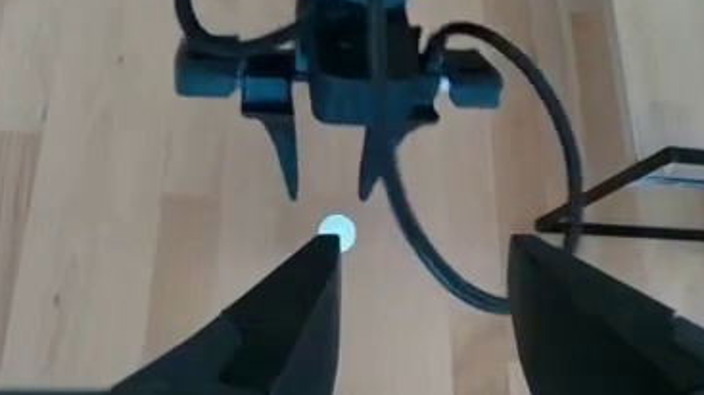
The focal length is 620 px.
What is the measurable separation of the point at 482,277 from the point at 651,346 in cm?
46.2

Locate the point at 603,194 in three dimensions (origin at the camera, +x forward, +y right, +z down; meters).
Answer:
(0.443, 0.182, -0.003)

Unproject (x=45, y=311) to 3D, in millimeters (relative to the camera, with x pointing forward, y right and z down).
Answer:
(444, -220, 81)

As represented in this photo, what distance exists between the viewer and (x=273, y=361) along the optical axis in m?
0.07

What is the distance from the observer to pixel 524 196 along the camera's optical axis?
55.0cm

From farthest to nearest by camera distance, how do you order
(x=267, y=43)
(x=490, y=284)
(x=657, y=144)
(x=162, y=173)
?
(x=490, y=284)
(x=162, y=173)
(x=657, y=144)
(x=267, y=43)

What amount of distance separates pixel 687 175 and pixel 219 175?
339mm

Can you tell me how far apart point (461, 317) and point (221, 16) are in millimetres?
331

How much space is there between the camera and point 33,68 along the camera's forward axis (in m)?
0.49

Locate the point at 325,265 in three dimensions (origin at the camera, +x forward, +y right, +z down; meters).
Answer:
(0.093, -0.004, 0.010)

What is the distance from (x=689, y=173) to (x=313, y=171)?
0.910ft

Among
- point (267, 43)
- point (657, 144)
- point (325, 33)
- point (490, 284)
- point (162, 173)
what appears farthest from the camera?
point (490, 284)

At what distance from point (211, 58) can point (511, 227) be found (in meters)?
0.32

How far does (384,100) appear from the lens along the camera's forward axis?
28.7 cm

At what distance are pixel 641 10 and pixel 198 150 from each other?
0.36 meters

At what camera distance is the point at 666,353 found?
6.5cm

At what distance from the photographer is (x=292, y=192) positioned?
1.293 ft

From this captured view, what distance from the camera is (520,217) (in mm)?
543

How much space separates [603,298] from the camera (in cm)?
7.9

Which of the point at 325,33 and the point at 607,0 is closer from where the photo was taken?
the point at 325,33

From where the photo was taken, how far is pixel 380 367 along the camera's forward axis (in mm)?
483

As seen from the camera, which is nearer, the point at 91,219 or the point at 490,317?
the point at 91,219

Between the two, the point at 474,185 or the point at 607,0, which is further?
the point at 474,185
